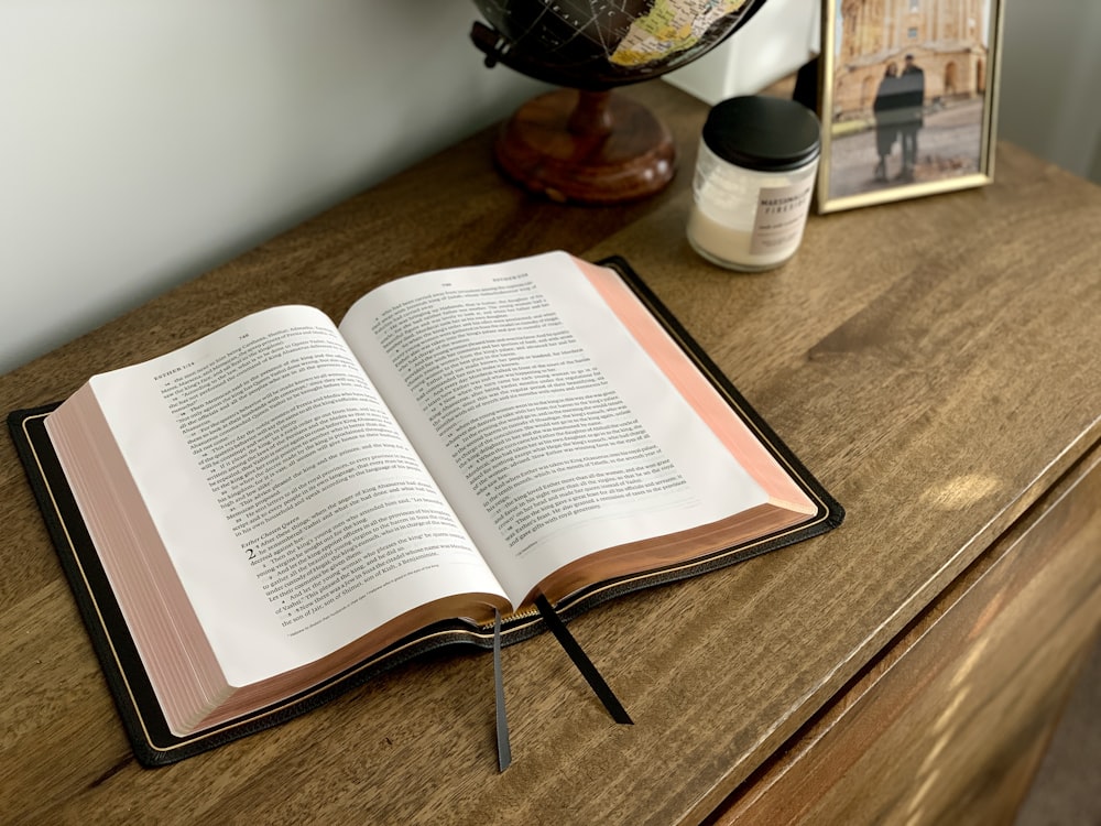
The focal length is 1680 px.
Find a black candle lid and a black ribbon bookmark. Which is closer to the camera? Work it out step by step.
Black candle lid: at (763, 132), depth ≈ 104.1 cm
Black ribbon bookmark: at (500, 699), depth ≈ 86.9 cm
Comparison: 86.9 < 104.1
Answer: black ribbon bookmark
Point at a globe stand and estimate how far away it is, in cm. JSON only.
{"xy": [586, 149], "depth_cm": 114.5}
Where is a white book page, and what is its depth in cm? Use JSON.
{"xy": [542, 415], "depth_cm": 95.3}
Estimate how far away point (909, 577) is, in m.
0.94
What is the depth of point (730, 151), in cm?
103.5
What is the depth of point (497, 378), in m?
0.97
